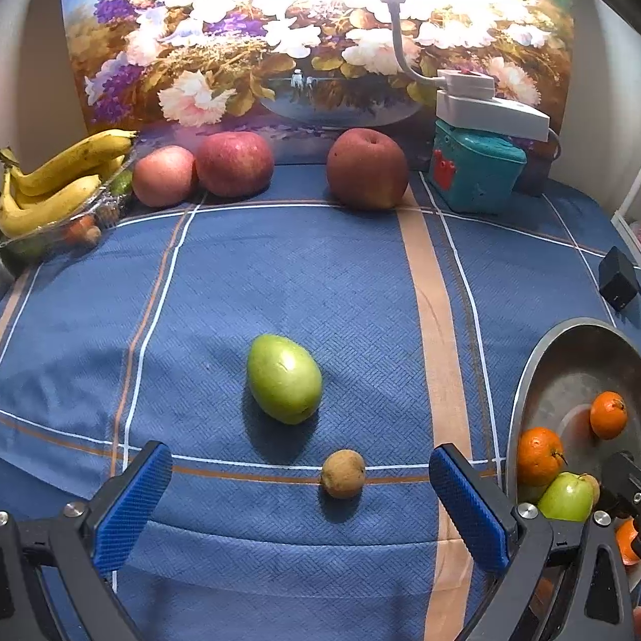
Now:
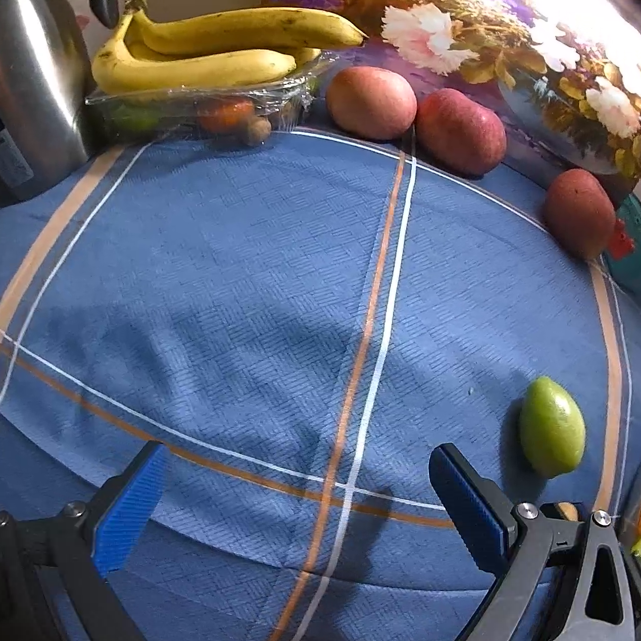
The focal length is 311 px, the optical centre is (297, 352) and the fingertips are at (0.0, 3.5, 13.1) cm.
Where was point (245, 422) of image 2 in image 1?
[77, 416]
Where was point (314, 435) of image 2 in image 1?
[106, 416]
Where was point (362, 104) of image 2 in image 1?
[147, 186]
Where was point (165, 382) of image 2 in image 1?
[46, 403]
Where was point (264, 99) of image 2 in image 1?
[87, 214]
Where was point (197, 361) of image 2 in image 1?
[59, 389]
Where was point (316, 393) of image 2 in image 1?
[109, 391]
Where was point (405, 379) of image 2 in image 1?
[155, 370]
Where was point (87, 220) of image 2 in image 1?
[14, 324]
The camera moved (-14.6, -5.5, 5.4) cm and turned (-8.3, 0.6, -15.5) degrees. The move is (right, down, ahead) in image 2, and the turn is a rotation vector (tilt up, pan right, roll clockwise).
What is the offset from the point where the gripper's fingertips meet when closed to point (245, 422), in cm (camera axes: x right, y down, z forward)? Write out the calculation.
Same point in image 1: (77, 416)
Lens distortion: too large to triangulate
Depth by eye ≈ 13.0 cm
Right of the camera = (x - centre x) × depth / focal length = (245 - 297) × 13.0 / 311 = -2.2 cm
Down from the camera = (y - centre y) × depth / focal length = (422 - 352) × 13.0 / 311 = 2.9 cm
From the fingertips = (right, down, depth) - fingertips = (-2.2, 2.9, 13.0) - (0.0, 3.5, 13.1) = (-2.2, -0.6, -0.1) cm
Would the fingertips close on that exact spot? maybe
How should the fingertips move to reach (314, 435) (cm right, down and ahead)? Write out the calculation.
Same point in image 1: (106, 416)
Lens distortion: too large to triangulate
Depth by eye ≈ 13.0 cm
Right of the camera = (x - centre x) × depth / focal length = (314 - 297) × 13.0 / 311 = 0.7 cm
Down from the camera = (y - centre y) × depth / focal length = (435 - 352) × 13.0 / 311 = 3.5 cm
From the fingertips = (right, down, depth) - fingertips = (0.7, 3.5, 13.0) - (0.0, 3.5, 13.1) = (0.7, 0.0, -0.1) cm
Would the fingertips close on that exact spot? yes
